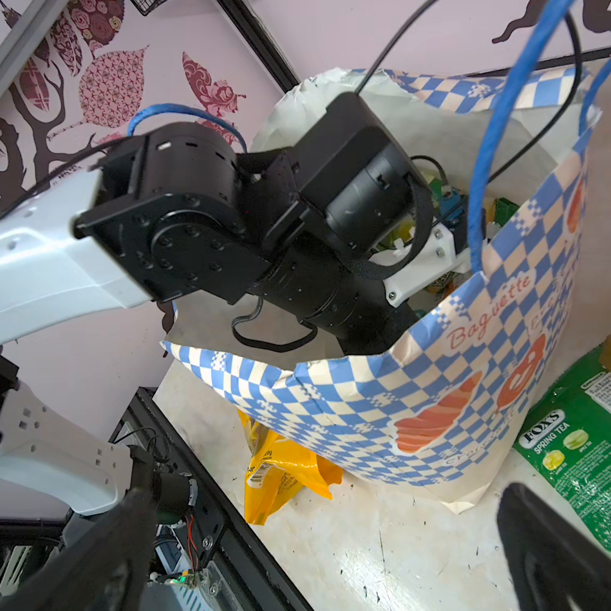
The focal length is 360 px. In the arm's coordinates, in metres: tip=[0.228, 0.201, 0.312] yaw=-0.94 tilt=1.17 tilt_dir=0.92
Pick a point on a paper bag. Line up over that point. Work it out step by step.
Paper bag: at (463, 384)
Spot straight below the gripper: (529, 558)
Gap right in the picture ~ 0.023 m (measured parallel to the ground, though from here the point appears left of the landing spot)
Gap up in the picture ~ 0.059 m
Picture right, in the arm's axes = (cos(yaw), sin(yaw)) = (cos(-0.94), sin(-0.94)) = (0.590, -0.808)
Picture up, in the arm's axes = (-sin(yaw), cos(yaw)) = (0.808, 0.590)
Move = gap right * picture right + gap up * picture up = 0.023 * (0.590, -0.808) + 0.059 * (0.808, 0.590) = (0.061, 0.016) m
New position = tip + move = (0.228, 0.201) + (0.061, 0.016) = (0.289, 0.217) m
Length of the move = sqrt(0.061**2 + 0.016**2) = 0.063 m
Lined up before the move (within 0.02 m)? 0.063 >= 0.02, so no
